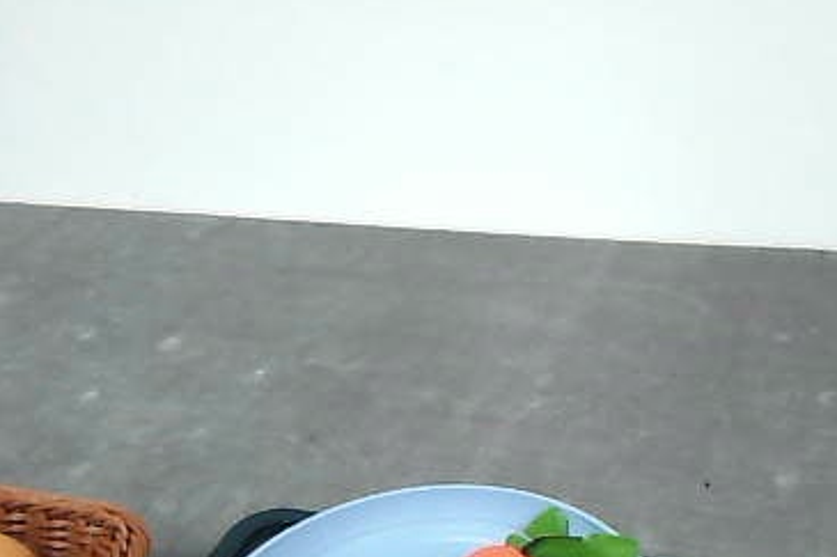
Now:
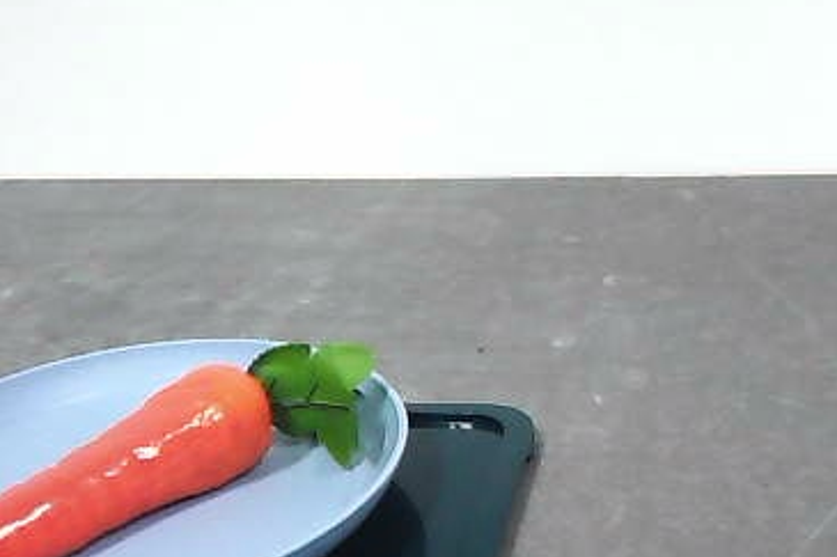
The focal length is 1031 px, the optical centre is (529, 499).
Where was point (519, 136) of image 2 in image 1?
[727, 206]
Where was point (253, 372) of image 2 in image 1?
[528, 553]
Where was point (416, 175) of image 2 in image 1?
[620, 236]
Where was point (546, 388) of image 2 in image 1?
[774, 541]
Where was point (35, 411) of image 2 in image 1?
[326, 554]
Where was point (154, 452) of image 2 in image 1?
out of view
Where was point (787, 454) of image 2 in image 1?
out of view
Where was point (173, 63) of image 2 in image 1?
[395, 121]
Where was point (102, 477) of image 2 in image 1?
out of view
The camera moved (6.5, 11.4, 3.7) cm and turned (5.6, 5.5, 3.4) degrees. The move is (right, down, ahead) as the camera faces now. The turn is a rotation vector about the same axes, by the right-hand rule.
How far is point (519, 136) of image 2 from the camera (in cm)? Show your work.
Match in image 1: (727, 206)
Lens distortion: small
Corrected for the turn = (727, 206) rotated by (-5.6, -5.5, -3.4) degrees = (609, 307)
Disparity in y = 307 - 136 = 171 px
Pixels from centre = 307 - 499 = -192 px
Depth = (focal length × move down - pixels from centre × move ahead) / disparity = (1031 × 11.4 - (-192) × 3.7) / 171 = (11753.4 - (-710.4)) / 171 = 12463.8 / 171 = 72.9 cm
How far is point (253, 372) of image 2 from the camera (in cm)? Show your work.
Match in image 1: (528, 553)
Lens distortion: small
Corrected for the turn = (528, 553) rotated by (-5.6, -5.5, -3.4) degrees = (434, 658)
Disparity in y = 658 - 372 = 286 px
Pixels from centre = 658 - 499 = 159 px
Depth = (focal length × move down - pixels from centre × move ahead) / disparity = (1031 × 11.4 - 159 × 3.7) / 286 = (11753.4 - 588.3) / 286 = 11165.1 / 286 = 39.0 cm
